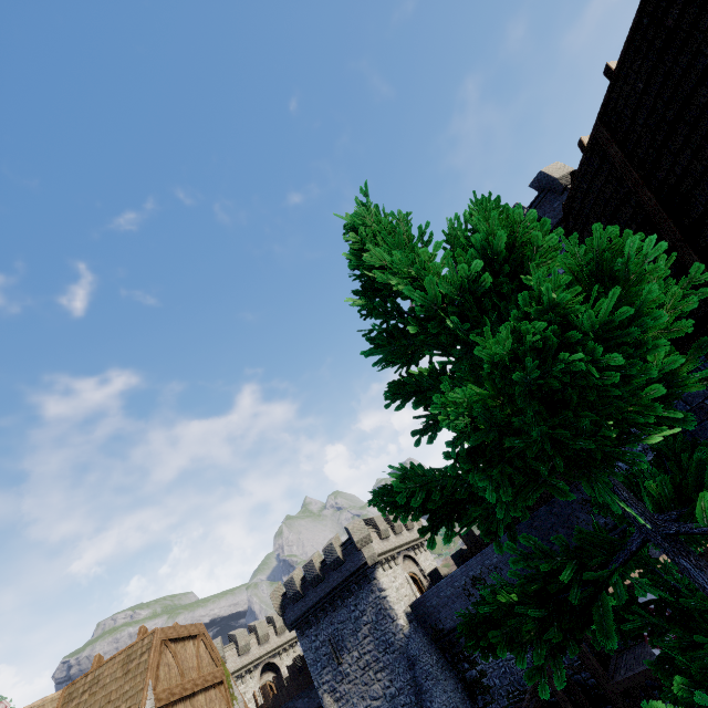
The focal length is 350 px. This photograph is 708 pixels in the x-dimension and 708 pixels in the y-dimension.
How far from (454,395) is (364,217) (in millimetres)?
3072

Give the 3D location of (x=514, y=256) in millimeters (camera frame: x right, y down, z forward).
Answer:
(1105, -672, 2430)

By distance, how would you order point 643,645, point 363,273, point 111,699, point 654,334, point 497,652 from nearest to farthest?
point 654,334
point 497,652
point 363,273
point 111,699
point 643,645

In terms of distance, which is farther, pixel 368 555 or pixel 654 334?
pixel 368 555

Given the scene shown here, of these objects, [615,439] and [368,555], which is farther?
[368,555]

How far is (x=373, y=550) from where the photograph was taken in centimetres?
2748

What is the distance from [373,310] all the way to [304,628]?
1357 inches

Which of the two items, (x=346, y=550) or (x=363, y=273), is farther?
(x=346, y=550)

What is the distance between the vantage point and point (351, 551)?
28.1 meters

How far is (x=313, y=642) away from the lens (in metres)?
28.5

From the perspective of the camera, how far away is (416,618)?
26094 mm

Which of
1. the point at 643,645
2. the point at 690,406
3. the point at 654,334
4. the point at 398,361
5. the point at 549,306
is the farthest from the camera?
the point at 643,645

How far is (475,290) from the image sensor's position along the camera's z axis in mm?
2395

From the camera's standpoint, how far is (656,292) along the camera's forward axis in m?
1.88

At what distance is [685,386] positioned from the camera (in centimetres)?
234

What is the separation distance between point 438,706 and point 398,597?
6.09 m

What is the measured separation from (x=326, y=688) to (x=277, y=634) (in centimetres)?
1385

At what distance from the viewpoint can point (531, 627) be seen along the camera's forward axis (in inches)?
103

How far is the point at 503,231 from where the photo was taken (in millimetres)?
2357

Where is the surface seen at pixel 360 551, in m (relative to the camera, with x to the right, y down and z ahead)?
(0.48, 15.43, 27.66)

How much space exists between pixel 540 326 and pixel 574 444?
2.32 ft

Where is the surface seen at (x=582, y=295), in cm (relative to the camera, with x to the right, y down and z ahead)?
(112, -28, 173)

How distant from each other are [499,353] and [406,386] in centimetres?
190
